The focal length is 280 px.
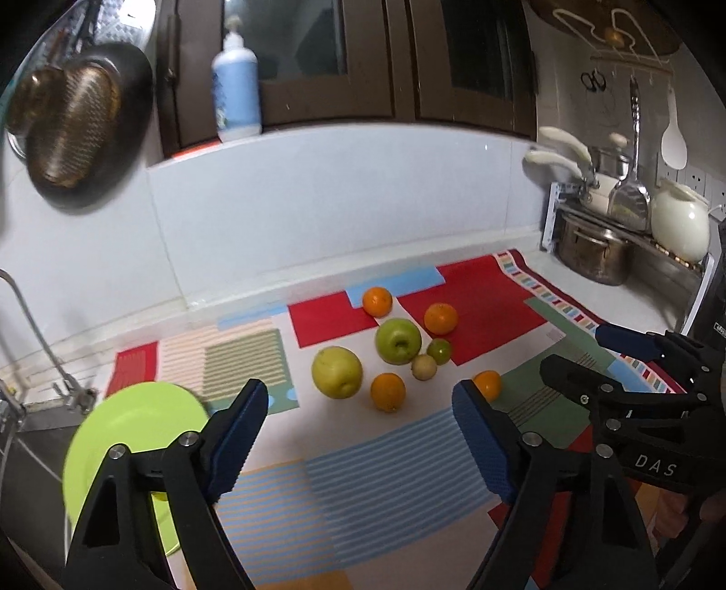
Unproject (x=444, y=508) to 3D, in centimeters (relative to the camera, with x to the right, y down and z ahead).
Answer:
(6.4, 15.1, 16.3)

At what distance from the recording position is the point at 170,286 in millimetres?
326

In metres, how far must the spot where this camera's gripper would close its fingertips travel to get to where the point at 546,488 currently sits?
0.096

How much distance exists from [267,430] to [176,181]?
1.002 feet

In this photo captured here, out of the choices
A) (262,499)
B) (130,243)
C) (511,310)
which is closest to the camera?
(262,499)

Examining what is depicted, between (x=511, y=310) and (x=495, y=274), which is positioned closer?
(x=511, y=310)

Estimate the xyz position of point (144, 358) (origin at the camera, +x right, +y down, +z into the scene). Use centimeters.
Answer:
(-30.7, 7.1, 30.6)

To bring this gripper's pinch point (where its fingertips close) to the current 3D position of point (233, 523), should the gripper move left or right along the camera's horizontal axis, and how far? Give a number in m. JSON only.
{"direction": "left", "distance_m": 0.100}

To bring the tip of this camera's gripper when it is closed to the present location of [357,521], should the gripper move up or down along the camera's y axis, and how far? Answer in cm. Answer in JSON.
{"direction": "down", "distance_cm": 12.2}

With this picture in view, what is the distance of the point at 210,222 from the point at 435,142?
1.120ft

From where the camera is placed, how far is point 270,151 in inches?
11.51

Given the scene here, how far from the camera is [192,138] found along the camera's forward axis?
29.1 centimetres

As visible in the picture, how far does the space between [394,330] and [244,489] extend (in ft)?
0.685

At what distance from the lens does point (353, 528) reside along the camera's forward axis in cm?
15.6

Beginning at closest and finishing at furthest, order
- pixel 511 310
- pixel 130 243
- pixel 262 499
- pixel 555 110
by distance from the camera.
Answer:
pixel 262 499 → pixel 130 243 → pixel 511 310 → pixel 555 110

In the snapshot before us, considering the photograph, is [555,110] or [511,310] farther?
[555,110]

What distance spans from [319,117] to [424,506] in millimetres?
483

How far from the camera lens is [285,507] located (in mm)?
171

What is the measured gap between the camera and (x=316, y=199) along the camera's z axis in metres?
0.348

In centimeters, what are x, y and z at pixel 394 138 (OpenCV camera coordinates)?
(4.9, -23.8, 33.8)

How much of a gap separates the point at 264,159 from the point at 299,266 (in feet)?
0.523

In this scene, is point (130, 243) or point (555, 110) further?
point (555, 110)

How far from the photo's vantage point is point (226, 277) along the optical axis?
0.356m

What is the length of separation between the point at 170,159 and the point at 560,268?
2.312ft

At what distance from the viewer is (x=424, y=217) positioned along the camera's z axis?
0.423 meters

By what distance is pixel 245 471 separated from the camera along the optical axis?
7.73 inches

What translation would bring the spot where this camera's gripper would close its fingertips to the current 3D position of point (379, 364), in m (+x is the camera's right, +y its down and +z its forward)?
(0.022, 0.027, 0.172)
